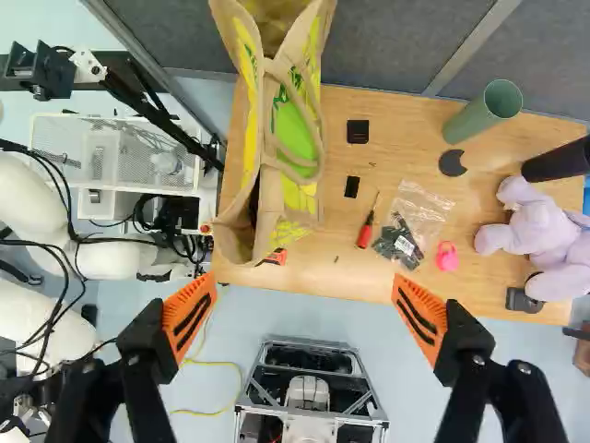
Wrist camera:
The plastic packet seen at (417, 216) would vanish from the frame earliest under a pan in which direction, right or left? left
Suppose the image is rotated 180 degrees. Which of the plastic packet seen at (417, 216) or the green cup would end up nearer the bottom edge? the green cup
